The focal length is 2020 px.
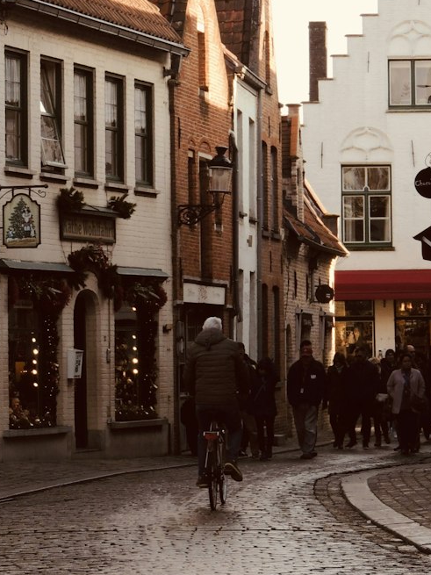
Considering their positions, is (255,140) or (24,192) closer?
(24,192)

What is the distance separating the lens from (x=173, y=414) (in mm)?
36202

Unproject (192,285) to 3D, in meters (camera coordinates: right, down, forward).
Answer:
(-0.42, -0.03, 37.62)

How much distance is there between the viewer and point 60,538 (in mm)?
15569

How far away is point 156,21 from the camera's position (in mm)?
36864

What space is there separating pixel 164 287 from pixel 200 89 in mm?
4770

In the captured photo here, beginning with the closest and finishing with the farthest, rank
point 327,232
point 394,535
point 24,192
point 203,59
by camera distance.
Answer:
point 394,535
point 24,192
point 203,59
point 327,232

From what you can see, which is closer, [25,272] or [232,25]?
[25,272]

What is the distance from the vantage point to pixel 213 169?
1389 inches

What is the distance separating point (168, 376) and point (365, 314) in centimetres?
2185

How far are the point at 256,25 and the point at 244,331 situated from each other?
728cm

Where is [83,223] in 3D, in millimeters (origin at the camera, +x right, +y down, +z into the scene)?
(-2131, -1038, 32714)

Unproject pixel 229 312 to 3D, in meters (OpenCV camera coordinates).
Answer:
(0.28, 0.49, 40.48)

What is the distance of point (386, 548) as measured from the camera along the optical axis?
14.6 m

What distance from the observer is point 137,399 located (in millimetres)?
34826

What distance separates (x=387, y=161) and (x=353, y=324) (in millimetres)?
4745

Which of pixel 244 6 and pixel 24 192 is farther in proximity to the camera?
pixel 244 6

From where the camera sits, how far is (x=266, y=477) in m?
25.0

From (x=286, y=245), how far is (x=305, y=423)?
17734 millimetres

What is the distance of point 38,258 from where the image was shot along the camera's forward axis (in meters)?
31.1

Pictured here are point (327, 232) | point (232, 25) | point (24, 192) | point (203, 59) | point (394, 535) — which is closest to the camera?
point (394, 535)

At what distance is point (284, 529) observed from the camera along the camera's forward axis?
53.7 feet

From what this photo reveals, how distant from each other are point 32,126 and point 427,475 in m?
10.3
